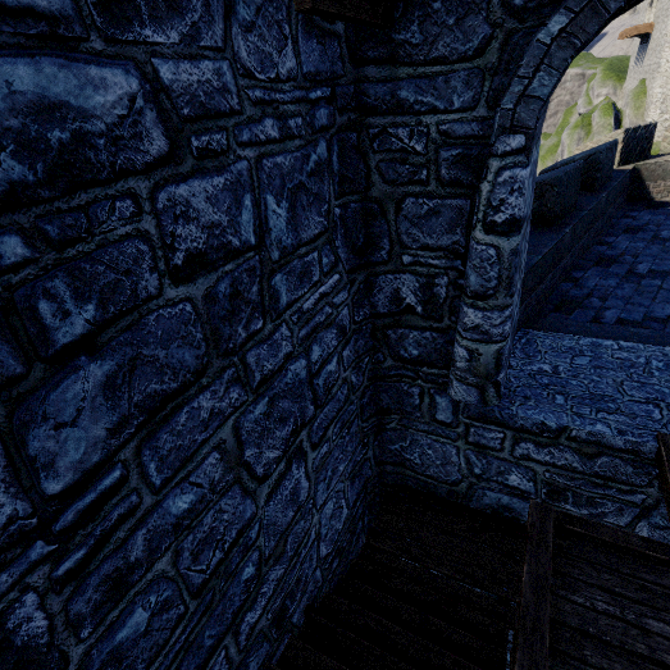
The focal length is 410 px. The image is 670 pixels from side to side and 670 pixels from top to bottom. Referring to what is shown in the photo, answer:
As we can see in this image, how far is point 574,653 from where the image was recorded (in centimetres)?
296

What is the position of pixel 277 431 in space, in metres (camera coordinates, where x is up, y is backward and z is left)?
(-0.83, -3.62, 0.52)

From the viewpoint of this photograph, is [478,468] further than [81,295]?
Yes

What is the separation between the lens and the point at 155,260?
215 cm

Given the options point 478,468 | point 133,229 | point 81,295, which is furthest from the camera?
point 478,468

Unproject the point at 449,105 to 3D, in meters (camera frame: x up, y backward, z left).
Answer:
(2.07, -3.64, -1.01)

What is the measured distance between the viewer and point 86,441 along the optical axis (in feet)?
6.44

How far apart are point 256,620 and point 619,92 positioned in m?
59.4

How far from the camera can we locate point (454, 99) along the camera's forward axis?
3603 mm

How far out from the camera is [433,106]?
370 cm

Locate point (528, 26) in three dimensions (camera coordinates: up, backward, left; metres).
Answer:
(2.40, -3.16, -1.49)

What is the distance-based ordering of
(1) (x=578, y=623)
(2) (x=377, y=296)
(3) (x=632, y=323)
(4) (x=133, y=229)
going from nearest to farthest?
(4) (x=133, y=229)
(1) (x=578, y=623)
(2) (x=377, y=296)
(3) (x=632, y=323)

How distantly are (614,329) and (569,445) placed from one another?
2.44m

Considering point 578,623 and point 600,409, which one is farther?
point 600,409

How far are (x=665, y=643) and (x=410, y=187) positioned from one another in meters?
3.97

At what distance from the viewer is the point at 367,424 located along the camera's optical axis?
18.6 feet

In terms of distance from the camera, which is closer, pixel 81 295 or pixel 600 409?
pixel 81 295

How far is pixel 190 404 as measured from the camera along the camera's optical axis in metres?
2.58

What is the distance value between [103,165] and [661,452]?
5.29 m

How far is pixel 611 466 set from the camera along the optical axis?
4774 mm

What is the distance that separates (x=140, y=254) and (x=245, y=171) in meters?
1.02

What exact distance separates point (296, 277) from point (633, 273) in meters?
7.45

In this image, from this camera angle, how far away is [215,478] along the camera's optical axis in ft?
9.64
